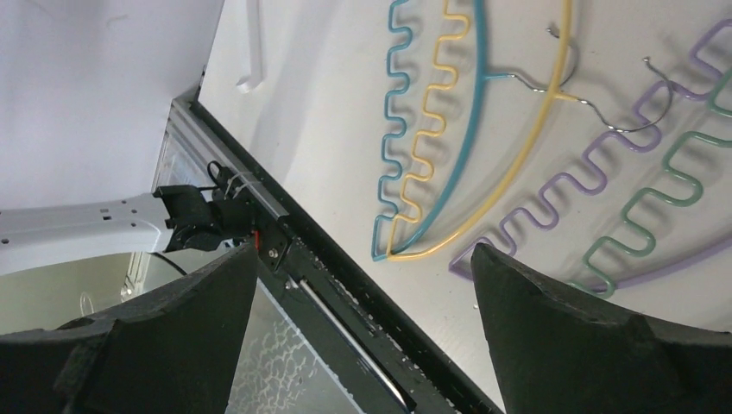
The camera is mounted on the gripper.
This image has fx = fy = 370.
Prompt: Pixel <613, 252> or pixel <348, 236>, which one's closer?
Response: pixel <613, 252>

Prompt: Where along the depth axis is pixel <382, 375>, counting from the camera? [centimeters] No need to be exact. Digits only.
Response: 47

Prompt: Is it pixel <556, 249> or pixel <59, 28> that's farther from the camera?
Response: pixel <59, 28>

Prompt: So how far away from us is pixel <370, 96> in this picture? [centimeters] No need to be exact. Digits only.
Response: 44

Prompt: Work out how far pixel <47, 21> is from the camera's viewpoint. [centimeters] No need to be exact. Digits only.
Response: 53

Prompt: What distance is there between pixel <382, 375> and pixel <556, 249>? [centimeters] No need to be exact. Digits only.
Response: 27

